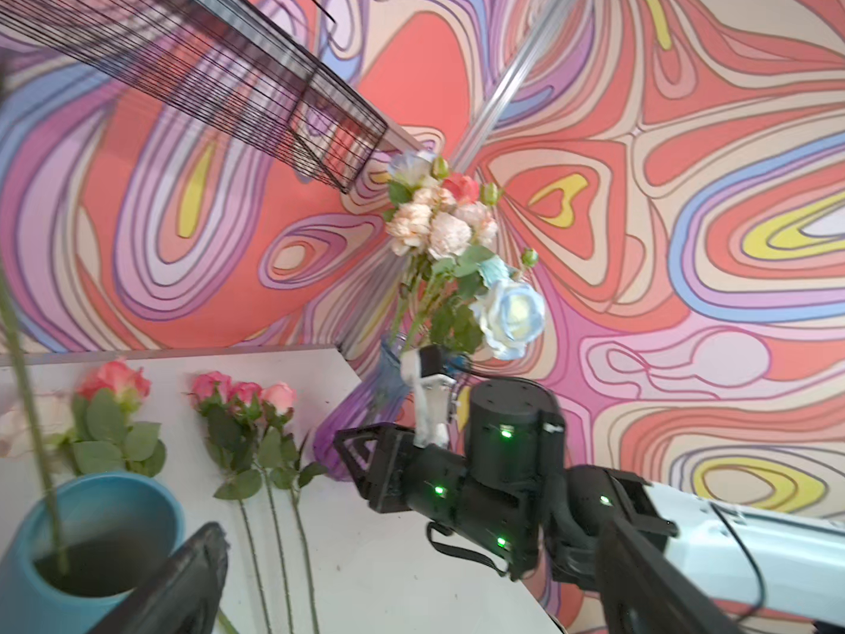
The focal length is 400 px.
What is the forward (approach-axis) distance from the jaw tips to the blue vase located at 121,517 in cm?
10.0
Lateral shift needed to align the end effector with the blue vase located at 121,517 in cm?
left: 16.5
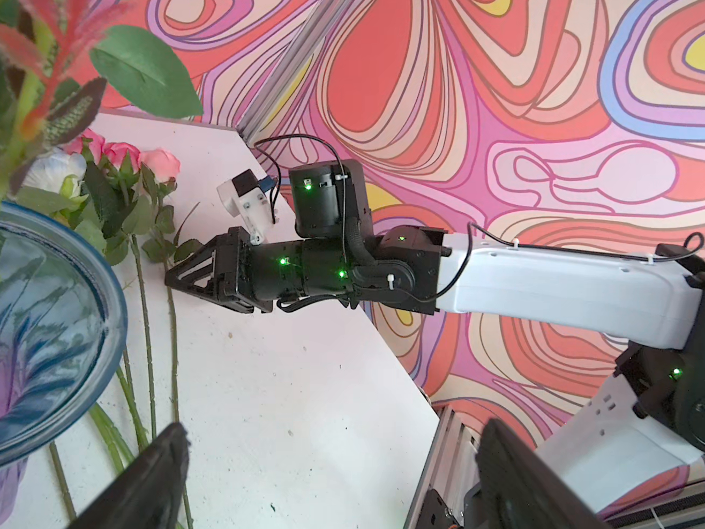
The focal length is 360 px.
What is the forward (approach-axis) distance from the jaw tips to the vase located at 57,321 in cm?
6.8
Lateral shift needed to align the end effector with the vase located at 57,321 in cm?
left: 12.1
